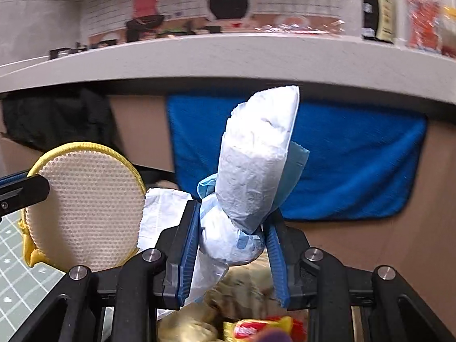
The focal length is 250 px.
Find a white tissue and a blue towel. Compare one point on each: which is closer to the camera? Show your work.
White tissue: at (255, 140), depth ≈ 8.3 cm
Blue towel: at (358, 173), depth ≈ 29.3 cm
Compare the depths: 8.3 < 29.3
Closer: white tissue
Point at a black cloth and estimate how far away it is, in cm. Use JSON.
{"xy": [47, 119], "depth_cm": 45.9}
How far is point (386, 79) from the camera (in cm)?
23.4
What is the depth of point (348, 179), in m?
0.30
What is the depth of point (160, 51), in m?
0.31
